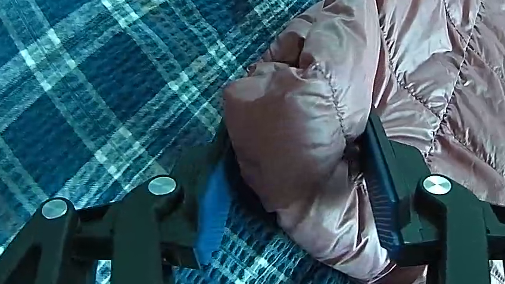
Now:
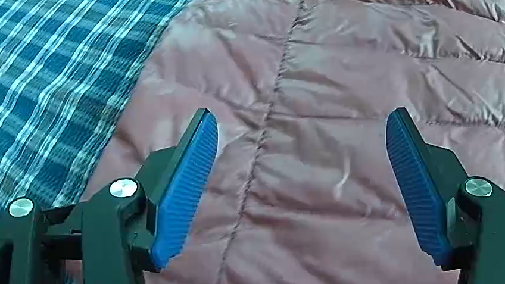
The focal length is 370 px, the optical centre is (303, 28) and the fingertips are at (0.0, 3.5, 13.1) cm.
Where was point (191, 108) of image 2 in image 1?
out of view
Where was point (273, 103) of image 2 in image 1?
[473, 39]
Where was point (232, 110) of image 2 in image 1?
[447, 20]
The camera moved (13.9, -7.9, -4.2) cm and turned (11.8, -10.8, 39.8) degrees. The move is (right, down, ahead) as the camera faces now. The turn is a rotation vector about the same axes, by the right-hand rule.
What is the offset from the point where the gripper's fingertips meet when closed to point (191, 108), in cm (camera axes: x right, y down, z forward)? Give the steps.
In image 1: out of view, so can't triangulate
Depth by eye ≈ 20.5 cm
Right of the camera ≈ -6.5 cm
Down from the camera ≈ 4.6 cm
From the fingertips = (right, down, depth) - fingertips = (-6.5, 4.6, 20.5) - (0.0, 3.5, 13.1) = (-6.5, 1.1, 7.4) cm
Between the fingers? no
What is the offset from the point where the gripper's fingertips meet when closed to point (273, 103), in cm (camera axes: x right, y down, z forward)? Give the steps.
In image 1: (473, 39)
Lens distortion: large, but it has little effect on this depth
Without the rotation = (473, 39) rotated by (-11.8, 10.8, -39.8) degrees = (549, -34)
Disparity in x = 549 - 273 = 276 px
Pixels from centre = 549 - 303 = 246 px
Depth = (focal length * move right - pixels from centre * move ahead) / disparity = (370 * 13.9 - 246 * (-4.2)) / 276 = (5143 - (-1033.2)) / 276 = 6176.2 / 276 = 22.4 cm
Right of the camera = (x - centre x) * depth / focal length = (273 - 303) * 22.4 / 370 = -1.8 cm
Down from the camera = (y - centre y) * depth / focal length = (103 - 28) * 22.4 / 370 = 4.5 cm
From the fingertips = (right, down, depth) - fingertips = (-1.8, 4.5, 22.4) - (0.0, 3.5, 13.1) = (-1.8, 1.0, 9.3) cm
Between the fingers? no
